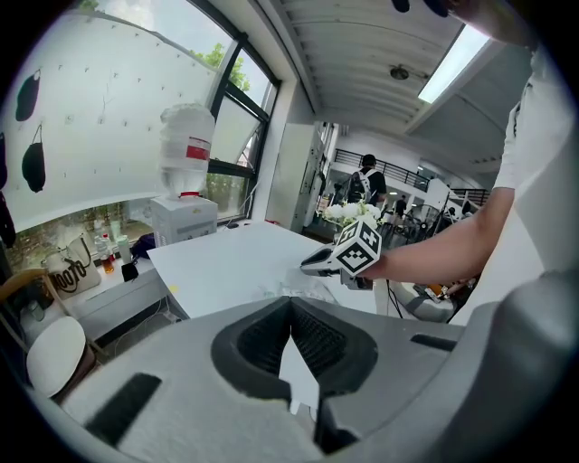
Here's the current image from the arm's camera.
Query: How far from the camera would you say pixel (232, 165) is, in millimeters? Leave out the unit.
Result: 1503
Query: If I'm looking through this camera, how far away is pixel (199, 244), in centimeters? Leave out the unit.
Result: 48.5
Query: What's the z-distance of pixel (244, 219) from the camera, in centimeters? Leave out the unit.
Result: 207.2
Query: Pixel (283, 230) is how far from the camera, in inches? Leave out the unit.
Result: 34.8
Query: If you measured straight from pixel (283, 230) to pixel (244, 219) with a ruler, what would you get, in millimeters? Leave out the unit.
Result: 1369
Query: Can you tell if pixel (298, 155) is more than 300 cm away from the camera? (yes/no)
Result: no
